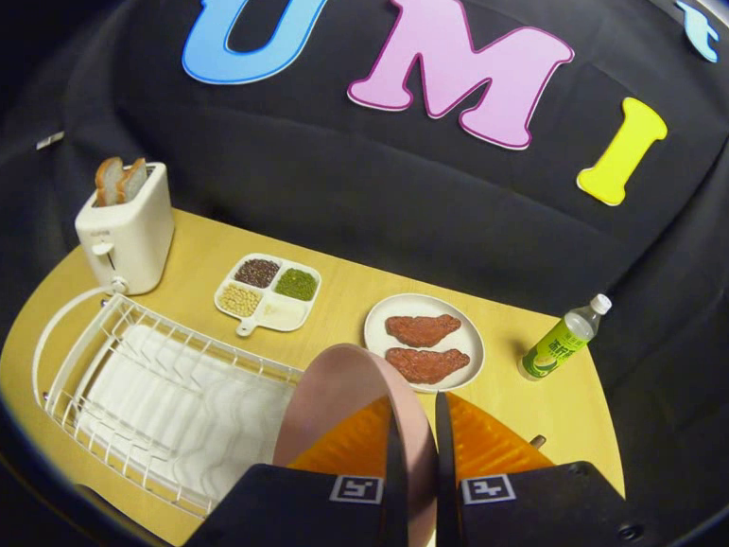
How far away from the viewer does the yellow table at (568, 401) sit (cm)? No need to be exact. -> About 40 cm
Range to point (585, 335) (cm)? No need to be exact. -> About 35 cm
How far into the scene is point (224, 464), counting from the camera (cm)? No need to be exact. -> About 26 cm
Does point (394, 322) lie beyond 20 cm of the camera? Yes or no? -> Yes
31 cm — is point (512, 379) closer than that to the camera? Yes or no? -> No
